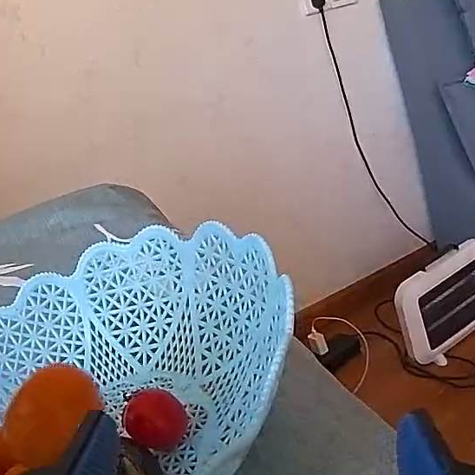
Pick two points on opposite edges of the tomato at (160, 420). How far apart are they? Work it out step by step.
Physical size ≈ 2.8 cm
Opposite edges: (126, 404), (185, 433)
Apparent size = √((185 - 126)² + (433 - 404)²) = 66 px
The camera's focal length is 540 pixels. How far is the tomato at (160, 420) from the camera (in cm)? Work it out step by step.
Distance from the camera = focal length × physical size / apparent size = 540 × 2.8 / 66 = 22.9 cm
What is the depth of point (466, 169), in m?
1.37
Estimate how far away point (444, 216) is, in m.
1.55
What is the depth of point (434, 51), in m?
1.33
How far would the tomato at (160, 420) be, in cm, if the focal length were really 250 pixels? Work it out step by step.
Distance from the camera = focal length × physical size / apparent size = 250 × 2.8 / 66 = 10.6 cm
